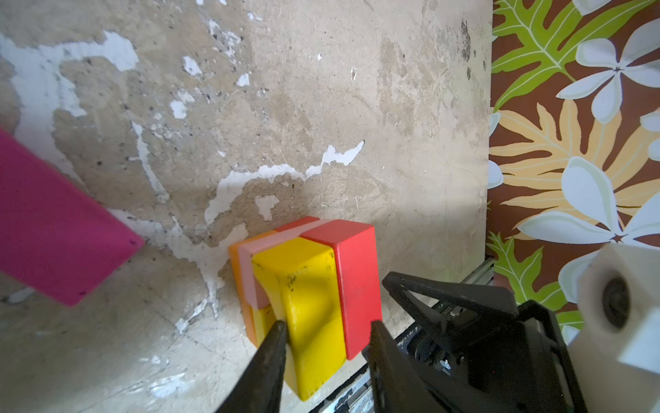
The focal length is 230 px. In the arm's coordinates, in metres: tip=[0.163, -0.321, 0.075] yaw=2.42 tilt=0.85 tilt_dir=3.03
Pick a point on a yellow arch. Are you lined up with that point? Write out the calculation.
Yellow arch: pixel (307, 304)
Going straight down, the gripper lands at: (313, 329)
Error right in the picture ≈ -0.004 m
Error up in the picture ≈ 0.012 m
Picture right, in the arm's axes = (cos(yaw), sin(yaw)) = (cos(2.42), sin(2.42)) = (-0.751, 0.661)
Picture up, in the arm's axes = (-sin(yaw), cos(yaw)) = (-0.661, -0.751)
Move = error right * picture right + error up * picture up = -0.004 * (-0.751, 0.661) + 0.012 * (-0.661, -0.751) = (-0.005, -0.012) m
Target = tip + move = (0.163, -0.321) + (-0.005, -0.012) = (0.158, -0.333) m
Distance to move = sqrt((-0.005)^2 + (-0.012)^2) = 0.013 m
Lined up (within 0.02 m)? 0.013 < 0.02, so yes
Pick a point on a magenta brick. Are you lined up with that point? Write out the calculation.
Magenta brick: pixel (53, 229)
Going straight down, the gripper lands at: (313, 329)
Error right in the picture ≈ -0.077 m
Error up in the picture ≈ 0.044 m
Picture right, in the arm's axes = (cos(yaw), sin(yaw)) = (cos(2.42), sin(2.42)) = (-0.751, 0.661)
Picture up, in the arm's axes = (-sin(yaw), cos(yaw)) = (-0.661, -0.751)
Move = error right * picture right + error up * picture up = -0.077 * (-0.751, 0.661) + 0.044 * (-0.661, -0.751) = (0.029, -0.084) m
Target = tip + move = (0.163, -0.321) + (0.029, -0.084) = (0.192, -0.405) m
Distance to move = sqrt(0.029^2 + (-0.084)^2) = 0.089 m
Lined up (within 0.02 m)? 0.089 >= 0.02, so no
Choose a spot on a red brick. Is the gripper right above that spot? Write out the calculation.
Red brick: pixel (356, 279)
Going straight down, the gripper lands at: (313, 329)
Error right in the picture ≈ 0.026 m
Error up in the picture ≈ 0.015 m
Picture right, in the arm's axes = (cos(yaw), sin(yaw)) = (cos(2.42), sin(2.42)) = (-0.751, 0.661)
Picture up, in the arm's axes = (-sin(yaw), cos(yaw)) = (-0.661, -0.751)
Move = error right * picture right + error up * picture up = 0.026 * (-0.751, 0.661) + 0.015 * (-0.661, -0.751) = (-0.029, 0.006) m
Target = tip + move = (0.163, -0.321) + (-0.029, 0.006) = (0.134, -0.315) m
Distance to move = sqrt((-0.029)^2 + 0.006^2) = 0.030 m
Lined up (within 0.02 m)? 0.030 >= 0.02, so no
